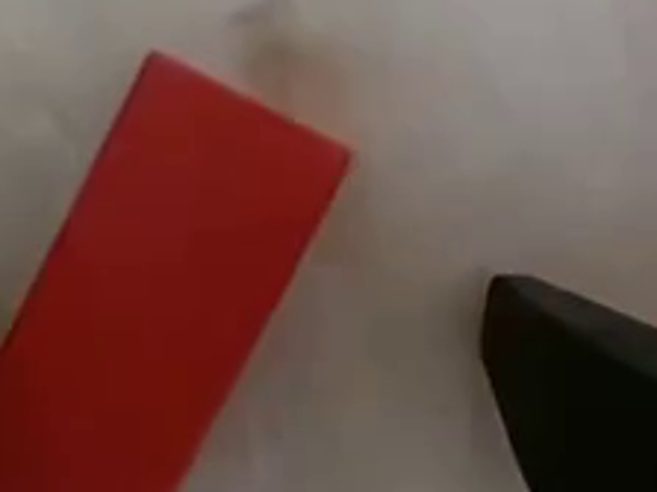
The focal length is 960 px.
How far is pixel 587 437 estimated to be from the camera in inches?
3.81

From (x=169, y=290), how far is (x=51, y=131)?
0.027 m

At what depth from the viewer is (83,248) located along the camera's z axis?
3.87 inches

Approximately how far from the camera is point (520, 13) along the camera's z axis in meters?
0.114

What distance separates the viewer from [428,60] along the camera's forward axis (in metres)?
0.114

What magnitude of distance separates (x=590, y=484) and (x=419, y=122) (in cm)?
4.2

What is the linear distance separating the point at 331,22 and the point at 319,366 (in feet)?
0.134

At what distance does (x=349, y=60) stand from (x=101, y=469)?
54 mm

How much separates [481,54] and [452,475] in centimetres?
5.0

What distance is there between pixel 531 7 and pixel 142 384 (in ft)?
0.202

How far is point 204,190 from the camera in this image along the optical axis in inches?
3.89

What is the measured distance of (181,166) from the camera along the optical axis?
0.098 m

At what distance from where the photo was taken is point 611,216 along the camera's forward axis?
11.8 centimetres

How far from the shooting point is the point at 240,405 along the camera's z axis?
118 mm

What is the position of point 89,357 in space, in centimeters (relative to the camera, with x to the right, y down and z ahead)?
(-2.5, 1.2, 10.0)

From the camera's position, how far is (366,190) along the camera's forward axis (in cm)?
11.5

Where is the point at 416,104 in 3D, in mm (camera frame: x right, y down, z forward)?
(10, -17, 115)

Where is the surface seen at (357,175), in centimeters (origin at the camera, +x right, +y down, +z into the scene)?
(0.3, -0.8, 11.5)
